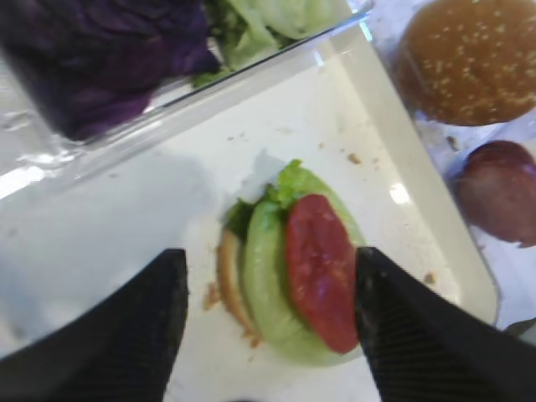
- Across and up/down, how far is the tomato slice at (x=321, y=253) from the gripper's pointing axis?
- Right 0.026 m and down 0.038 m
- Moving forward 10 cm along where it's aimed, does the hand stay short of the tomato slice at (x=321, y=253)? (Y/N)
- N
